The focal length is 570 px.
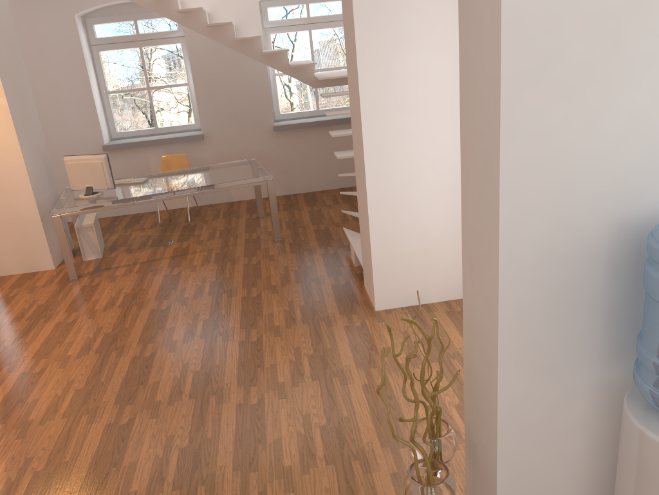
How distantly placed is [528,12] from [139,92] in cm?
895

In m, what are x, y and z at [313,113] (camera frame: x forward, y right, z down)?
(8.20, -0.24, -1.93)

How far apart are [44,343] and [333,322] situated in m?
2.34

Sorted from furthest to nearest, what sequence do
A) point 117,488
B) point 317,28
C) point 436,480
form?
point 317,28 → point 117,488 → point 436,480

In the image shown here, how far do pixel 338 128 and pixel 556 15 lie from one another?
6521mm

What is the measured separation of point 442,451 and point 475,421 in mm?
179

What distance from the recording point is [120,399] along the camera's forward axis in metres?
3.75

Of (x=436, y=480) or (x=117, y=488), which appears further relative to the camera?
(x=117, y=488)

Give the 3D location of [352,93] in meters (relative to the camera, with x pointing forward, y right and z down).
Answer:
(4.29, 0.17, -1.16)

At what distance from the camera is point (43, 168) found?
6.26 m

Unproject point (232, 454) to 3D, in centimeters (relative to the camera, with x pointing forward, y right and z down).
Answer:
(314, -53, 114)

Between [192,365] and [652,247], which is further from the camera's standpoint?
[192,365]

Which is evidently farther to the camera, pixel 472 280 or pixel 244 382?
pixel 244 382

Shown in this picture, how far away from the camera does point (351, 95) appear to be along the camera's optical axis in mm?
4333

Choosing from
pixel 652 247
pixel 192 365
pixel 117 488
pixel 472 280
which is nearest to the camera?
pixel 652 247

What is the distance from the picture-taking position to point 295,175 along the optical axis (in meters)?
8.14

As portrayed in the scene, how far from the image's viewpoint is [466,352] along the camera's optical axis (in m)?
2.28

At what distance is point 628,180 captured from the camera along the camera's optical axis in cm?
176

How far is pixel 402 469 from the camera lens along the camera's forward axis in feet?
9.55

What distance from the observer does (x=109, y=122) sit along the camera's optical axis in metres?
7.91

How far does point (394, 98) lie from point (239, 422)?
240 cm

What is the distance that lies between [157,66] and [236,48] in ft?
10.2

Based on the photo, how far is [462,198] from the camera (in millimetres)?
2078
